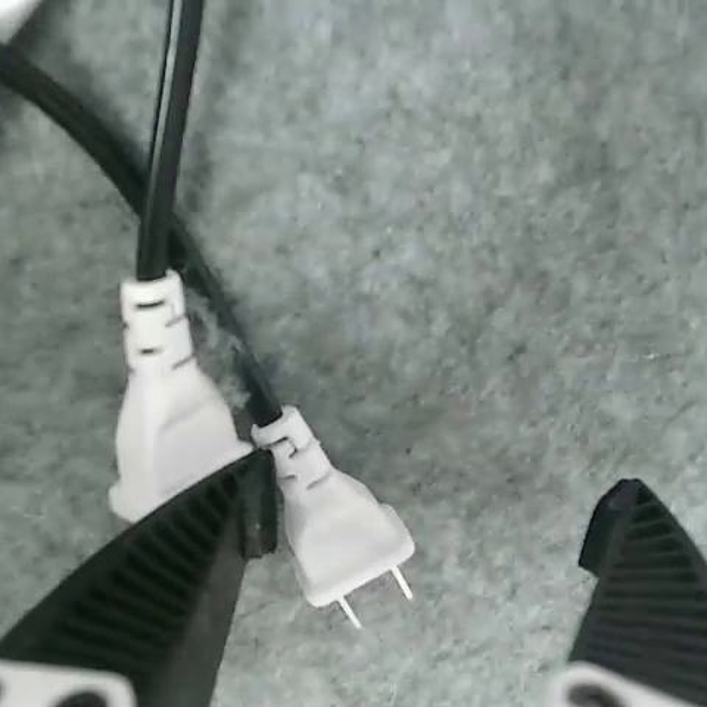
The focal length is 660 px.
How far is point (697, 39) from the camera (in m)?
0.125
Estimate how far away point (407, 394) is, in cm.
14.1
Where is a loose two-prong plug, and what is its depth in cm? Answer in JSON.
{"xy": [339, 535], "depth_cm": 13.4}
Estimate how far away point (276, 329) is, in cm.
12.8
